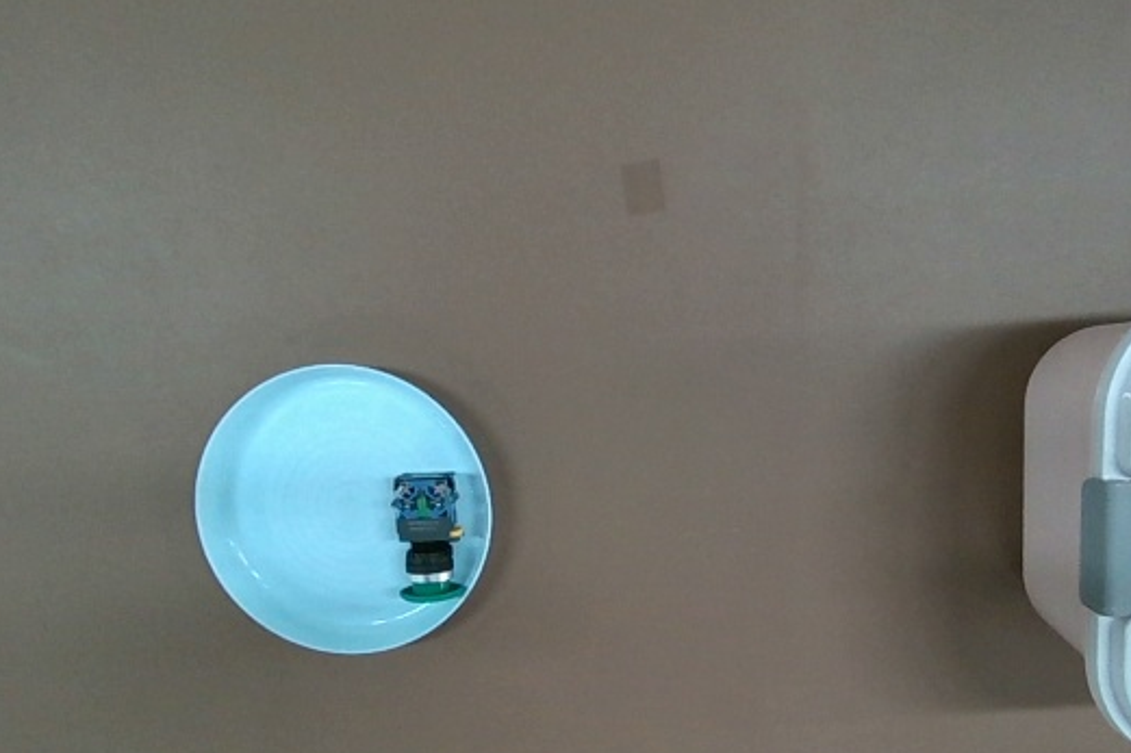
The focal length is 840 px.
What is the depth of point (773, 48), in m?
0.483
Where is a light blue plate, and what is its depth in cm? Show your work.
Position in the image: (300, 467)
Edges: (196, 508), (489, 508)
Size in the image = 489 - 196 = 293 px
Physical size: about 18.2 cm
Distance = focal length * physical size / size in the image = 840 * 18.2 / 293 = 52.2 cm
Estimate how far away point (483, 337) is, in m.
0.515
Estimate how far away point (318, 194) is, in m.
0.499
